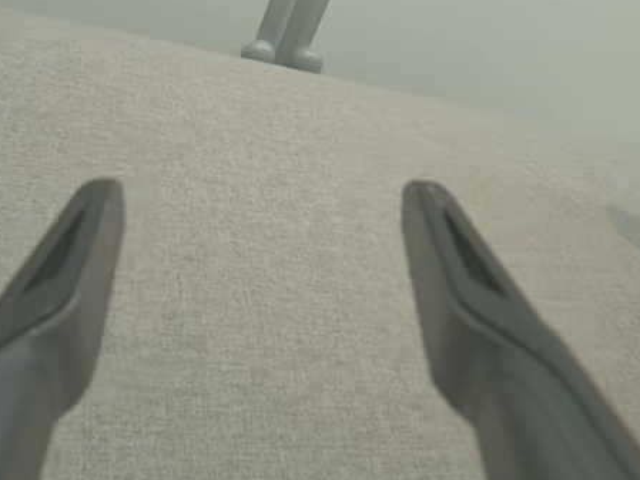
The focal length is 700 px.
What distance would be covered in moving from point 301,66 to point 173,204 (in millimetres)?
567

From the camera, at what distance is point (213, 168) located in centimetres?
33.2

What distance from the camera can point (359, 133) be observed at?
0.422 m

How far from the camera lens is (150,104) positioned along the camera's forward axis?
1.169 feet

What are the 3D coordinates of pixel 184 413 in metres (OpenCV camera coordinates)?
(-0.044, 0.056, 0.230)

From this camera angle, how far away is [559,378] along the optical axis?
3.01 inches

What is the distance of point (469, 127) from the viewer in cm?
49.7

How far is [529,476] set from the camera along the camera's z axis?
0.232ft

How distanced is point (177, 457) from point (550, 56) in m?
0.835

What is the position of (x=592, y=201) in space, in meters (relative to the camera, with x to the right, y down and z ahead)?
(0.175, -0.027, 0.468)

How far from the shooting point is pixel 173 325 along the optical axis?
252 millimetres

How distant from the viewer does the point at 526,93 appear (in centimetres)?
95.0

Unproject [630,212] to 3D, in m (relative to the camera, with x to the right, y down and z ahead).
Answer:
(0.204, -0.020, 0.479)

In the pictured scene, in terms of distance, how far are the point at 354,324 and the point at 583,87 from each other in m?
0.798

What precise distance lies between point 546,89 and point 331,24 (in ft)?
1.072

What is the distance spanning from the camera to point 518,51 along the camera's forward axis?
2.947 feet

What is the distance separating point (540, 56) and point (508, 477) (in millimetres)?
917

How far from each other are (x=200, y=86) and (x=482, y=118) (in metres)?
0.223
